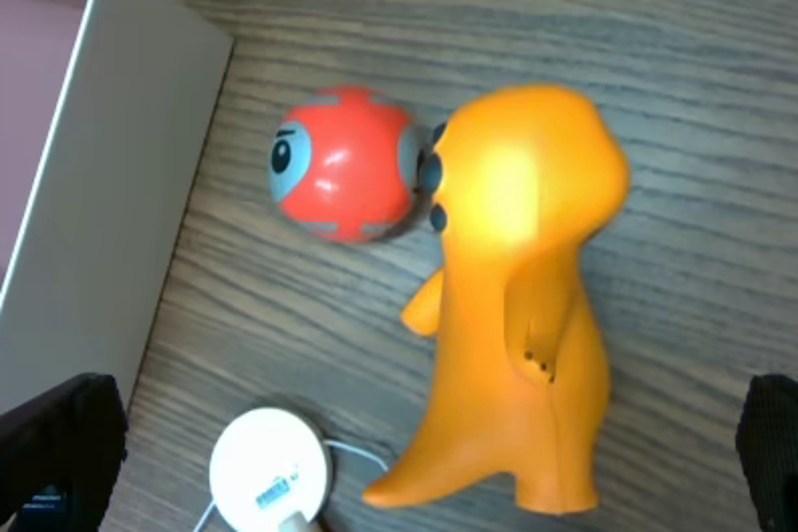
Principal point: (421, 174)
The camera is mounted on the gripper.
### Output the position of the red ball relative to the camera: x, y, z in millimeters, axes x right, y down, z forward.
(-27, -7, 226)

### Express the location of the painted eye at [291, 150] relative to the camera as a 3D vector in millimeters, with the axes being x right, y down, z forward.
(-46, -8, 229)

